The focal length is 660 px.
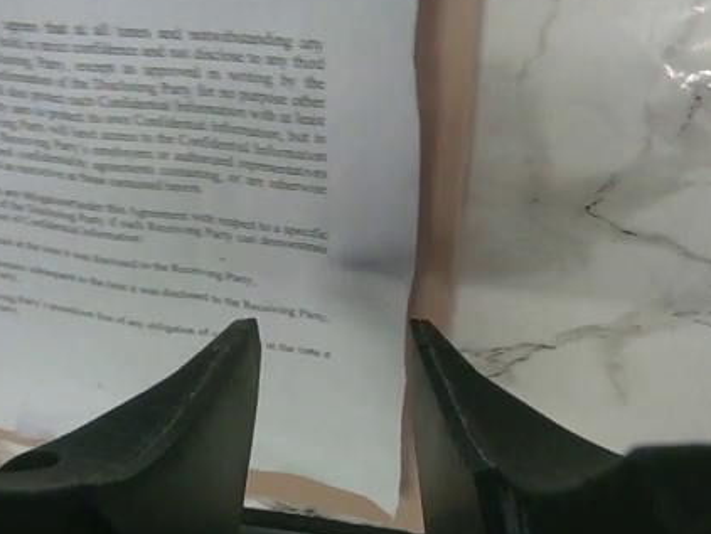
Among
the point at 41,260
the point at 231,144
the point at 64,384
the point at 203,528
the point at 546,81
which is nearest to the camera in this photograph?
the point at 203,528

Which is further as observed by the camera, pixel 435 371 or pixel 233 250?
pixel 233 250

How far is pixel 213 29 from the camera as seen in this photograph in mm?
144

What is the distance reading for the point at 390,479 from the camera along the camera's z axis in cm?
21.1

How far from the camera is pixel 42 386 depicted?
0.768 ft

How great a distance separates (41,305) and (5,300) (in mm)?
14

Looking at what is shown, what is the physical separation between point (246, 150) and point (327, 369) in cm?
6.9

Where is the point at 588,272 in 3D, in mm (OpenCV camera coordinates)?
(54, 1, 151)

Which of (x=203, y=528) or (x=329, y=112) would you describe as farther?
(x=329, y=112)

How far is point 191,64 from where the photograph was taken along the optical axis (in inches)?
5.91

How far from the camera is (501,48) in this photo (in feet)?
0.425

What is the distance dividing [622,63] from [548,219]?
37mm

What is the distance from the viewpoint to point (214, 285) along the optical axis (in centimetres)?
18.6

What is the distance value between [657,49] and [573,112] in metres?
0.019

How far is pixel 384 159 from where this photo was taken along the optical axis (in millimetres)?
150

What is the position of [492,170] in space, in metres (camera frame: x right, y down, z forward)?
(0.030, -0.021, 0.144)

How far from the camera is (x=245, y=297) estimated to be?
18.5 centimetres

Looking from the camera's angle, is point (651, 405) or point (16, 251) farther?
point (16, 251)

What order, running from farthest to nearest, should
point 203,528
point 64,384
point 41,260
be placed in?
1. point 64,384
2. point 41,260
3. point 203,528

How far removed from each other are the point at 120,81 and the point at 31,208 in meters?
0.055

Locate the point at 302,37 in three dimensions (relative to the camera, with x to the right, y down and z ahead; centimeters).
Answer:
(-1.1, -4.9, 14.0)

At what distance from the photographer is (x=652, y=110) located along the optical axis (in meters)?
0.128

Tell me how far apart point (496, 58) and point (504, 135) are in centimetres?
1.7
